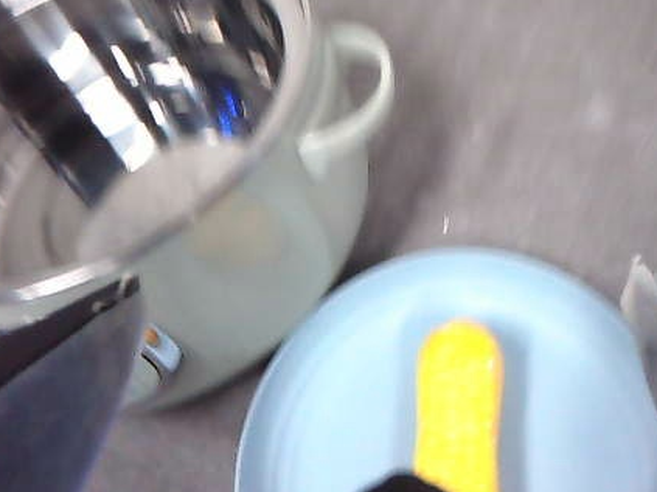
If the yellow-orange corn were shoved to the right across the picture, would it head toward the middle or the edge? Answer: the edge
Which direction, left or right, would you tug the yellow-orange corn to get it farther from the middle of the image? Answer: right
Does hugging the right side of the frame give less or more clearance from the light-blue plate seen at x=589, y=464 than hugging the left side? Answer: less
